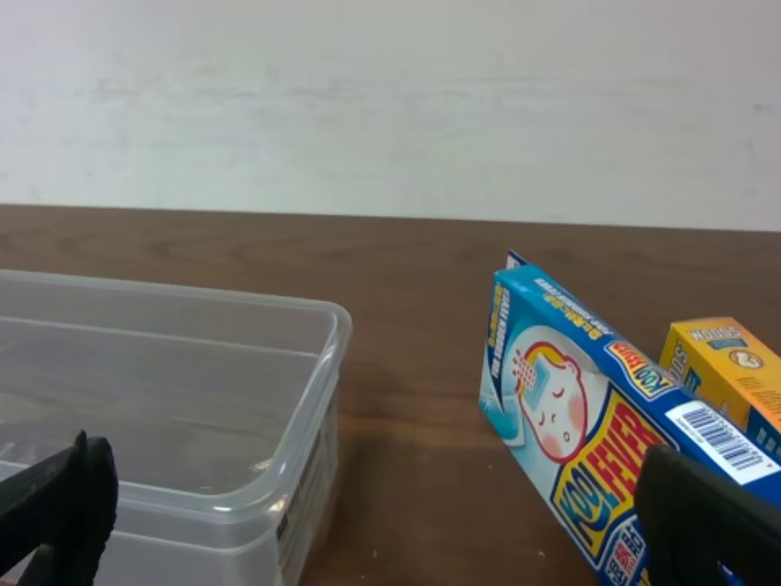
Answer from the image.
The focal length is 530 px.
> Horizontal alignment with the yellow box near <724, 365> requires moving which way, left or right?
right
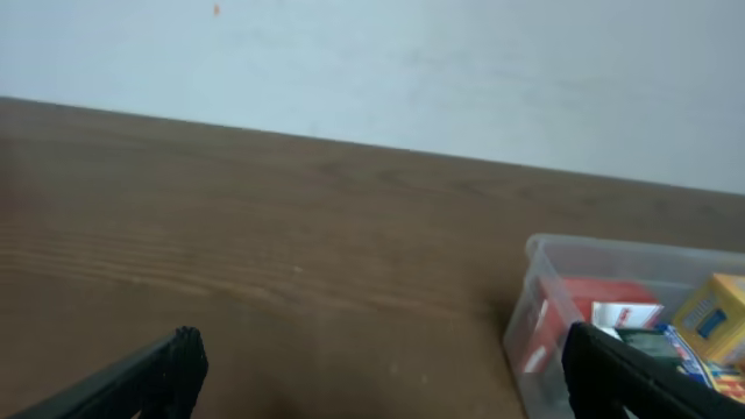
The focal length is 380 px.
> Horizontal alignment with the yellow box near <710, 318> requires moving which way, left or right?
right
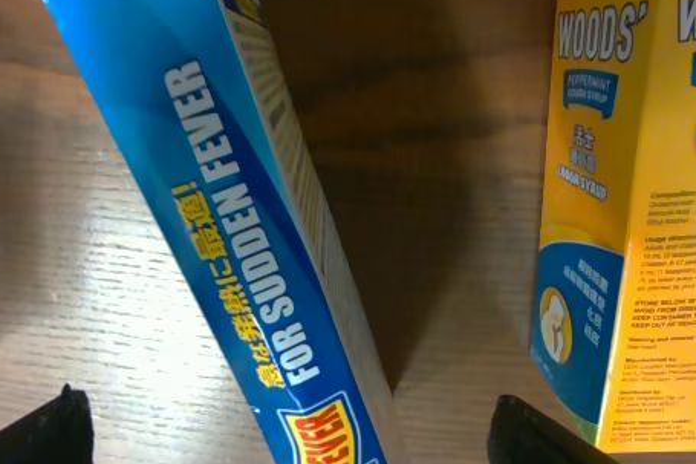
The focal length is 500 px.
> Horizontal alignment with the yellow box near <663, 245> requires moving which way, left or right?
right
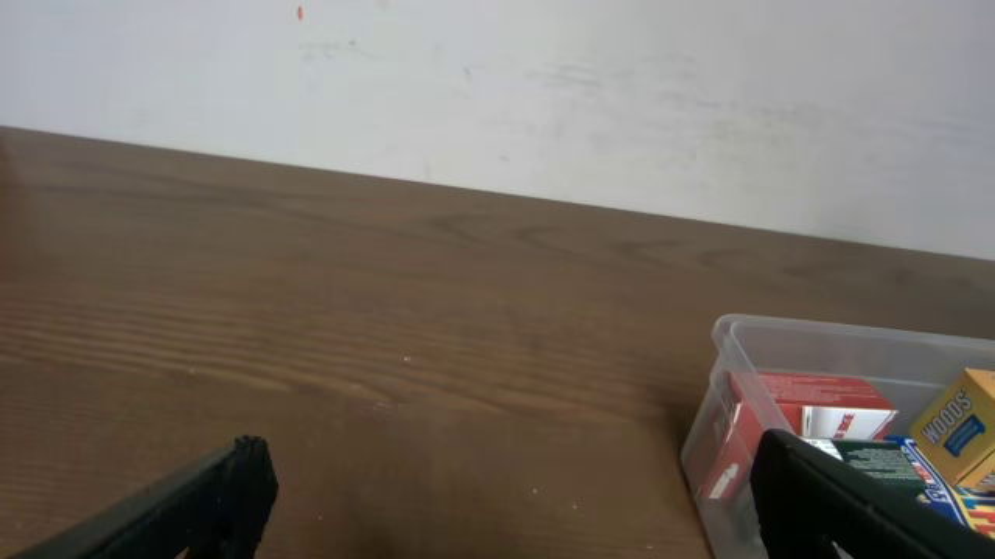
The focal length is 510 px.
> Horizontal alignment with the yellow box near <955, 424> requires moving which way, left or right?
right
